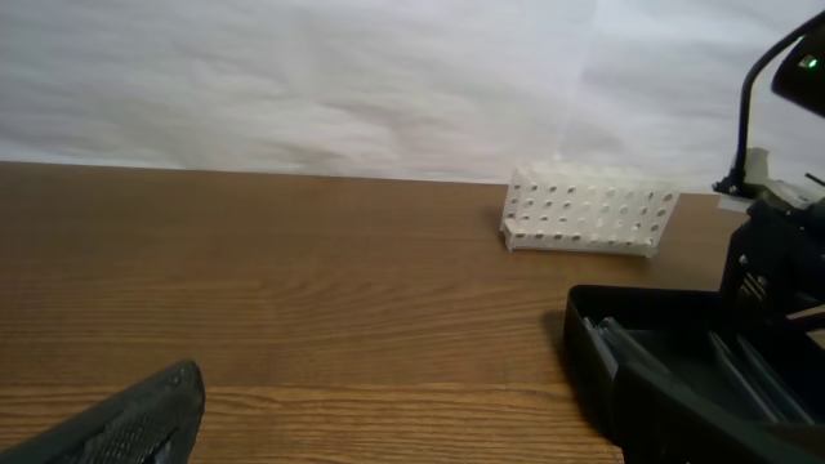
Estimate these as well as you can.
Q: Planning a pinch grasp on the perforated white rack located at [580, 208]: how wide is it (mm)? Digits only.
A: 98
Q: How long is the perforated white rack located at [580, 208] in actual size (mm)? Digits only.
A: 188
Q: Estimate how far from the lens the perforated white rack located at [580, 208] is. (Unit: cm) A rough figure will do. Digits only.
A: 47
